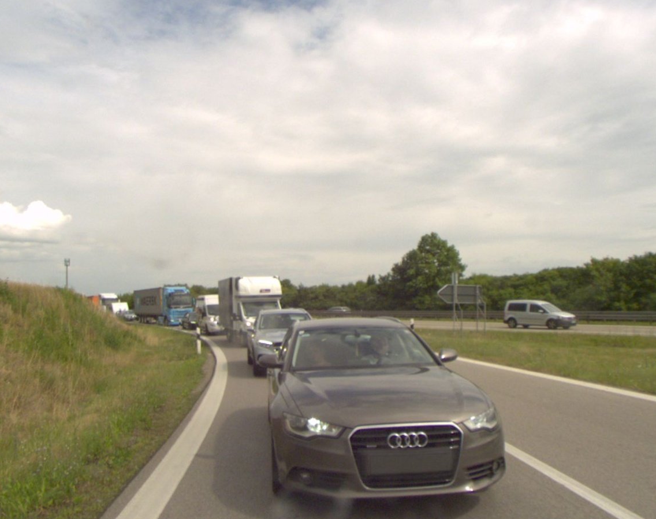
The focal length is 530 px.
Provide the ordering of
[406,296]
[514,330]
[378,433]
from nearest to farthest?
[378,433], [514,330], [406,296]

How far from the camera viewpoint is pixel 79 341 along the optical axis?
18.2 m

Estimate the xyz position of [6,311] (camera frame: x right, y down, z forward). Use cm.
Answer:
(-1077, 171, 1671)

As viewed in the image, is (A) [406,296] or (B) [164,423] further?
(A) [406,296]

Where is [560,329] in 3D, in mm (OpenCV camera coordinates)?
(13950, 4340, 32722)

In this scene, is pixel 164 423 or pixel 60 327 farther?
pixel 60 327

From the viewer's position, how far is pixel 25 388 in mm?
10648

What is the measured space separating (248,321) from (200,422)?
14591 mm

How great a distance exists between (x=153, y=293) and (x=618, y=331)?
44.1m

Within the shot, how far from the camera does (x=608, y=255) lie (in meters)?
62.2

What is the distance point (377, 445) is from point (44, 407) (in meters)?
9.32

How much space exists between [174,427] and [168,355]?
12.6 m

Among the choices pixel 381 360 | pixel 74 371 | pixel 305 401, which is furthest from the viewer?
pixel 74 371

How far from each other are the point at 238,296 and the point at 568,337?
54.1 feet

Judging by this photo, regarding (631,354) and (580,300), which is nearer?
(631,354)

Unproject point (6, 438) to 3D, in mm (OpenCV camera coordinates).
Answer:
(-5313, 2926, 8017)

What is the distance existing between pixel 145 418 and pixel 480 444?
5698 mm

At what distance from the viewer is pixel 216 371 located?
14.5 meters

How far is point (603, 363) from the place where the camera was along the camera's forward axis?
17.0m

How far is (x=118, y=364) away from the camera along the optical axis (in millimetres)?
16260

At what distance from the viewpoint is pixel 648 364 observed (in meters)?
16.7

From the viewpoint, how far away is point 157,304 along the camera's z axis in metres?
55.3

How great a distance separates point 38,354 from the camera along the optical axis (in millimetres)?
12647
